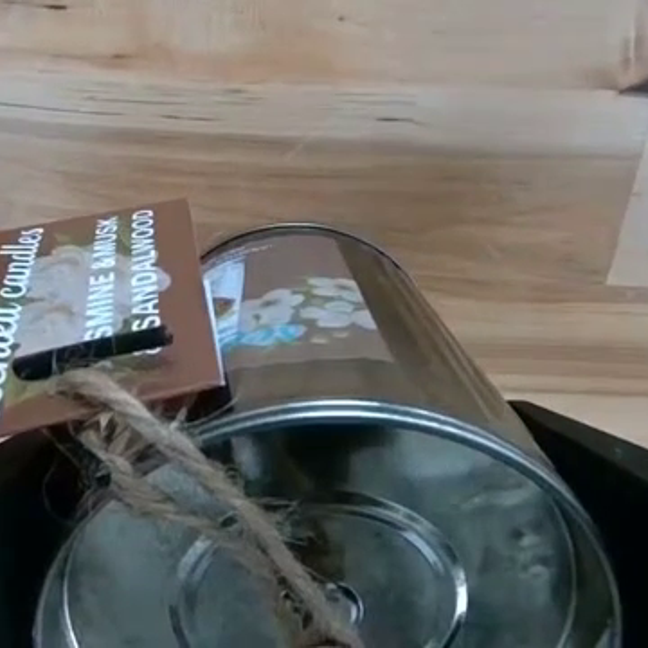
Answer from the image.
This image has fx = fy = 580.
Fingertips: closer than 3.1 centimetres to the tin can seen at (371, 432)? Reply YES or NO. NO
